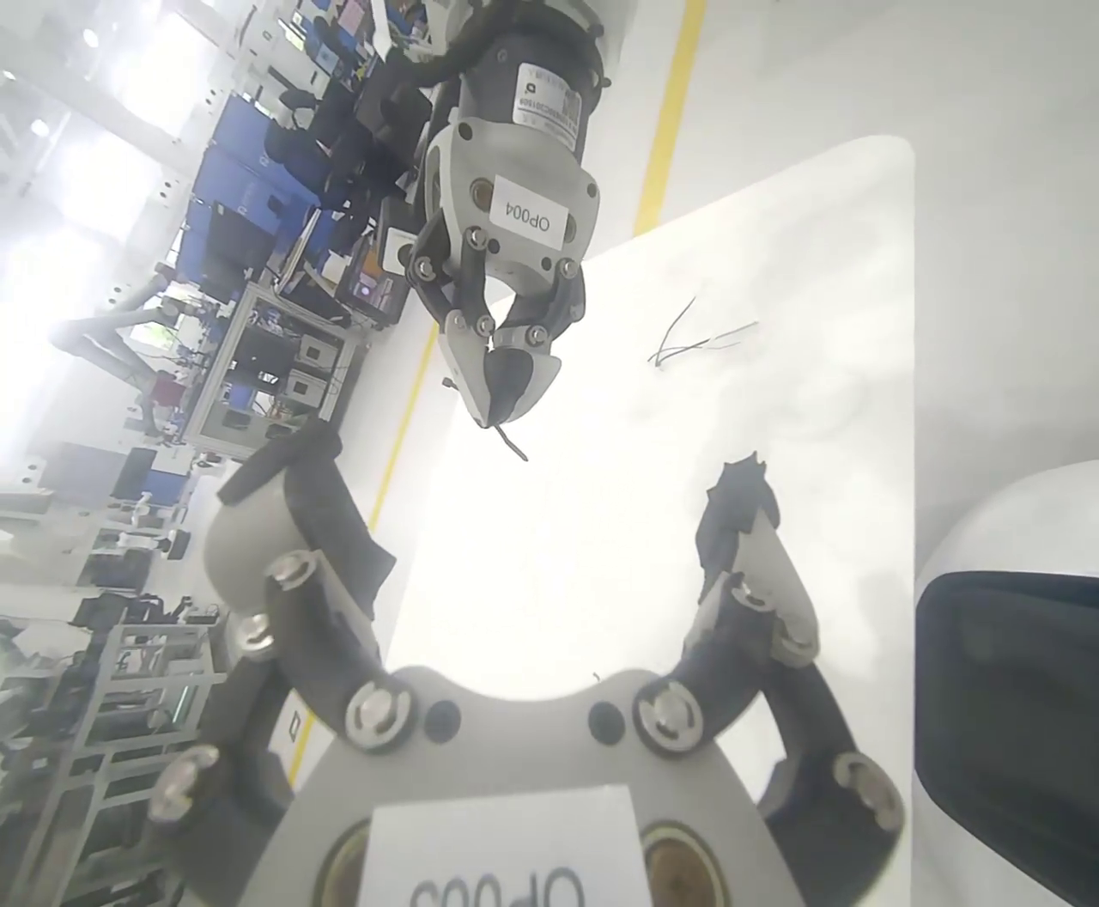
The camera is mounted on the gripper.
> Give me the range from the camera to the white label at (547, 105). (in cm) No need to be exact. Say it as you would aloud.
fifteen centimetres
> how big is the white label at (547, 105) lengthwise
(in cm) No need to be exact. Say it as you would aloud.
three centimetres
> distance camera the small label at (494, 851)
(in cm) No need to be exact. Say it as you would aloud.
five centimetres
